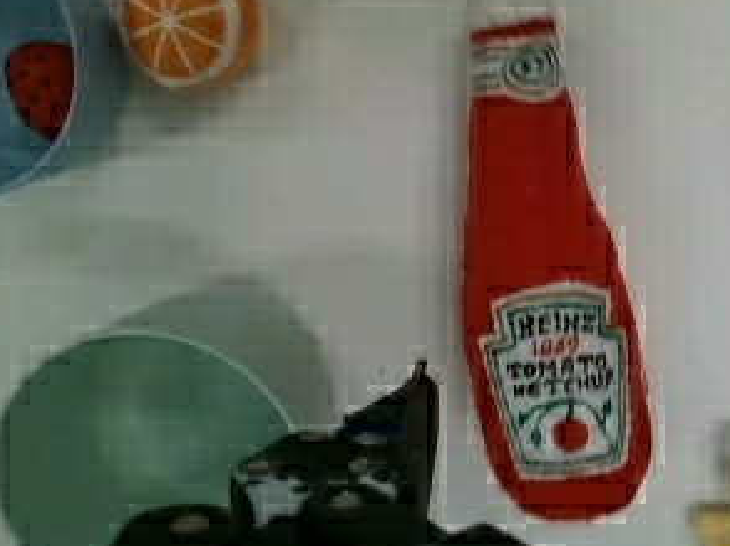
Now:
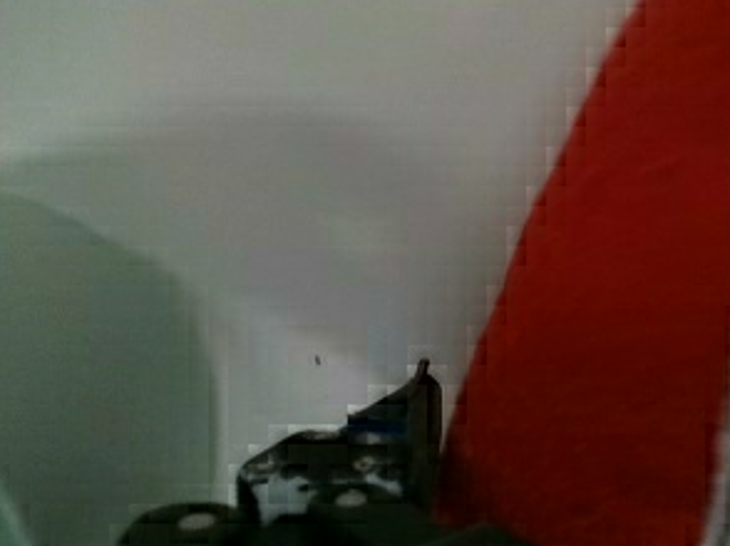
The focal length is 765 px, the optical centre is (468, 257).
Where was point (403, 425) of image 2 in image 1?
on the gripper
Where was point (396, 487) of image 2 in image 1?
on the gripper
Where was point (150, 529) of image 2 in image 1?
on the gripper
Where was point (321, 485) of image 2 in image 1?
on the gripper
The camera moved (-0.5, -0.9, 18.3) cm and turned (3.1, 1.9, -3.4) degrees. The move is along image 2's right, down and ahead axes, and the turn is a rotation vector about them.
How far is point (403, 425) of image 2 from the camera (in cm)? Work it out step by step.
Same point in image 1: it moves with the camera, so can't triangulate
Depth ≈ 12.6 cm
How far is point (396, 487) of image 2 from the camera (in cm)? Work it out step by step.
Same point in image 1: it moves with the camera, so can't triangulate
Depth ≈ 10.6 cm
